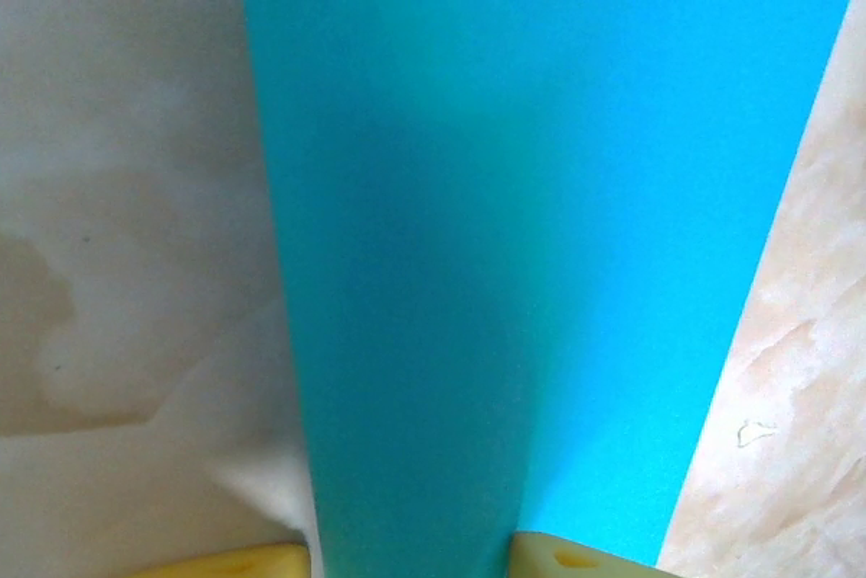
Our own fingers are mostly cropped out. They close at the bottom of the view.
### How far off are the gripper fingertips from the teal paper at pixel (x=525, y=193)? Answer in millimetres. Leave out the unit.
60

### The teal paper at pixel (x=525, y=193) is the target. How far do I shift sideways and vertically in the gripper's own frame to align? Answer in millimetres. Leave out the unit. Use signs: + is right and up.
16, 58

